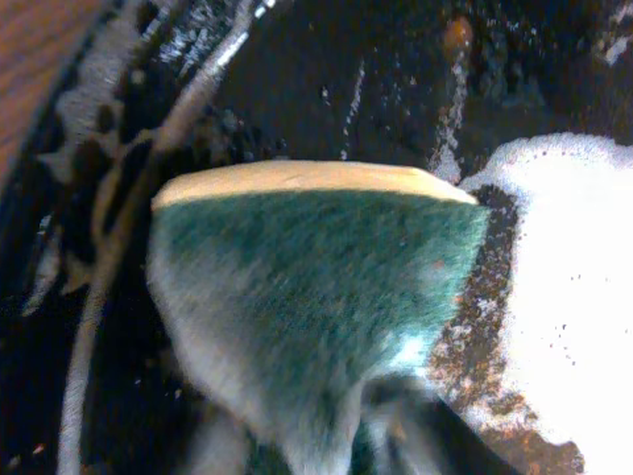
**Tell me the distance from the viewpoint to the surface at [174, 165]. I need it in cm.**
9.9

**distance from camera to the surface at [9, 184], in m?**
0.088

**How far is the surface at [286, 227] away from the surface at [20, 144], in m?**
0.058

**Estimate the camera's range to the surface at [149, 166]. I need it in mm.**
98

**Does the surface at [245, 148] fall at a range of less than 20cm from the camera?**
yes

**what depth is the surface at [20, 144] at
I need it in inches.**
3.5

